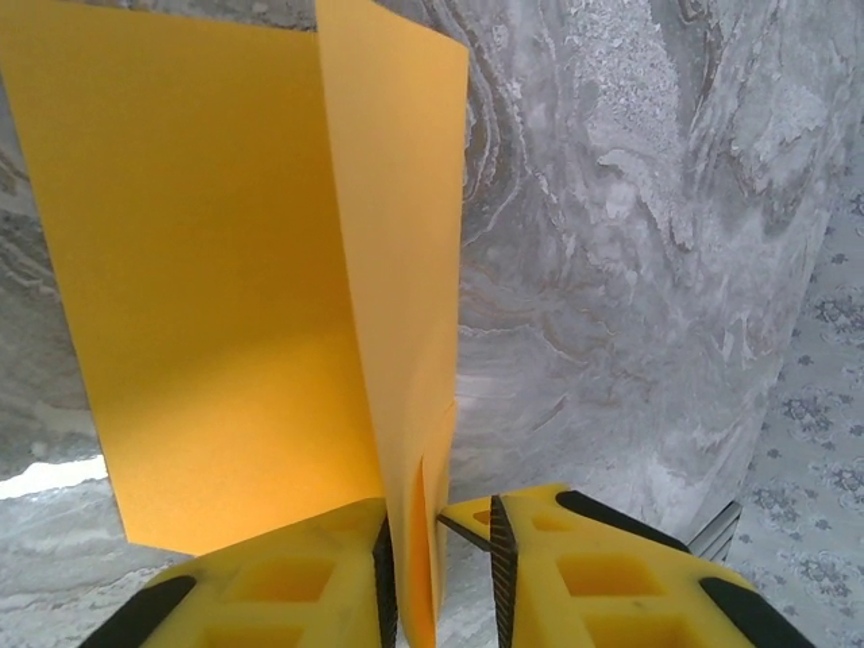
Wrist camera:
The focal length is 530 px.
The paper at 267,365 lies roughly 54 millimetres from the fingertips.
